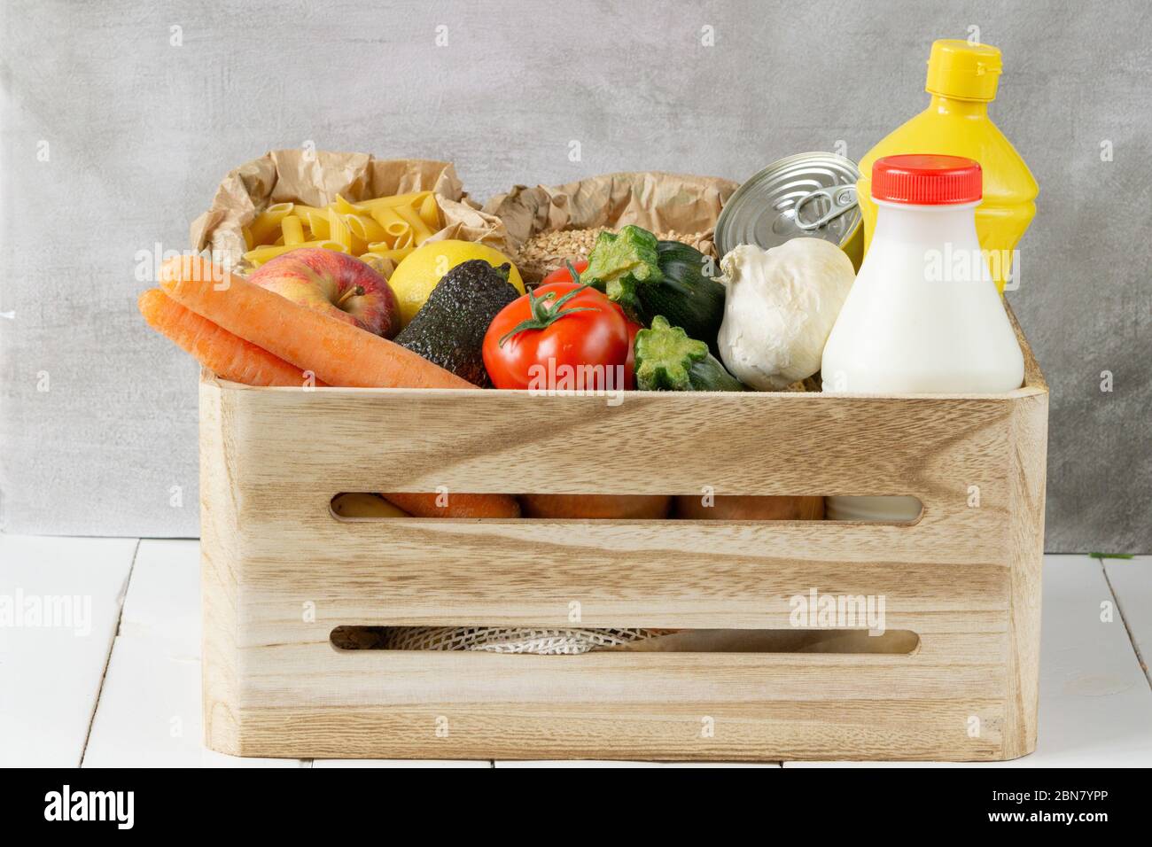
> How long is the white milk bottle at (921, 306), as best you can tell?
Roughly 5.9 in.
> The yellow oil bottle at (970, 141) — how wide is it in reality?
Roughly 2.7 in.
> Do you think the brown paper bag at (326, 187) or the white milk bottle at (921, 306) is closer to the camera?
The white milk bottle.
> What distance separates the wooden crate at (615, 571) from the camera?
Roughly 37.9 in.
